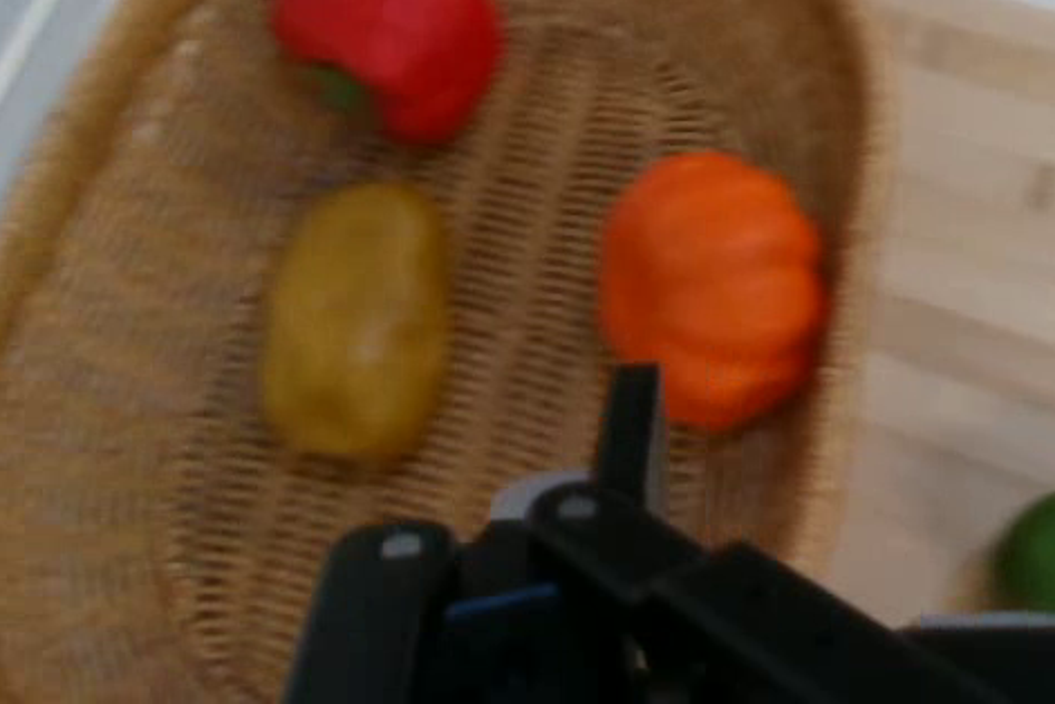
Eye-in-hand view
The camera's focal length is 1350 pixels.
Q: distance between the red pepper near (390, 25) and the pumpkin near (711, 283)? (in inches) 5.9 inches.
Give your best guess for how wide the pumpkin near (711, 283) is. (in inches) 2.7 inches.
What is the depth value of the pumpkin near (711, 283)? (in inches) 15.1 inches.
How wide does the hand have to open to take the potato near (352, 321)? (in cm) 5.5 centimetres.
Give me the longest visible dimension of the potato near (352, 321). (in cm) 8.6 centimetres.
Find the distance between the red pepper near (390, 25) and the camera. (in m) 0.450 metres.
